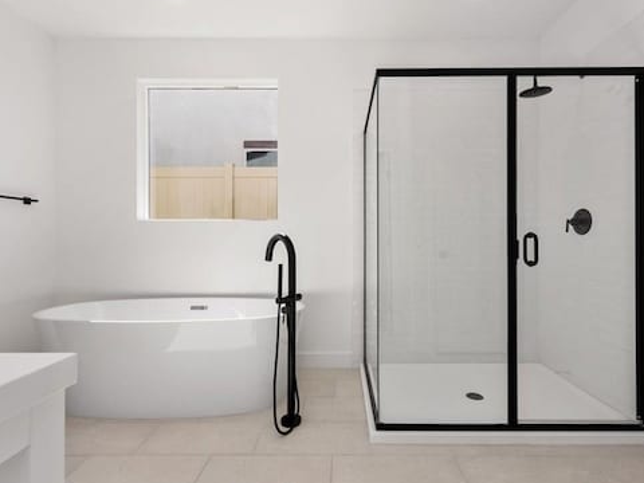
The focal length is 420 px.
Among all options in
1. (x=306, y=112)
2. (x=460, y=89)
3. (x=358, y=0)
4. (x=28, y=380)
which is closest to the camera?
(x=28, y=380)

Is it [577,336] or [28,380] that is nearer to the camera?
[28,380]

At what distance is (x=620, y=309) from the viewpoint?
1.98 meters

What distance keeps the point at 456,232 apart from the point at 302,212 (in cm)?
133

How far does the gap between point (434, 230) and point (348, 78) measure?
1559mm

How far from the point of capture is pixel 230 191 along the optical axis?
11.0ft

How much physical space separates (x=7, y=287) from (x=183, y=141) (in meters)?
1.55

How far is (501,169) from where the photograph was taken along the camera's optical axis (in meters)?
1.98

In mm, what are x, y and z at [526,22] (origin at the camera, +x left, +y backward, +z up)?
(-1406, -2834, 1505)

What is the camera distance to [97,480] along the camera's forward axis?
5.56ft

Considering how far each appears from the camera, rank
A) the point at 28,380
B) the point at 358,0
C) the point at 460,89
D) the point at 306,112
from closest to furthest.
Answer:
the point at 28,380 < the point at 460,89 < the point at 358,0 < the point at 306,112

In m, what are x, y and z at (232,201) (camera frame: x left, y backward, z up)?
(0.69, -3.36, 0.31)

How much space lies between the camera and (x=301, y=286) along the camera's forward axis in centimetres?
316

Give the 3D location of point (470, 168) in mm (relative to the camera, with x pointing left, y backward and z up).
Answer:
(-762, -2133, 375)

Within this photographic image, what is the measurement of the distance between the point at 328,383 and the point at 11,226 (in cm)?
231

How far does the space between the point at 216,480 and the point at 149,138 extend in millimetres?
2635

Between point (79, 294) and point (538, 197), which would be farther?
point (79, 294)

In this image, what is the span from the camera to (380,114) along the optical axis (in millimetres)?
2093

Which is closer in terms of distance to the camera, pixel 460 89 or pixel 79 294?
pixel 460 89

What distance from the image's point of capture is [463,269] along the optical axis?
85.6 inches

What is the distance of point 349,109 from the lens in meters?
3.13

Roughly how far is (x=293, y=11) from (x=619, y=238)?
234cm

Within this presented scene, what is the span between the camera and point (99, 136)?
325cm
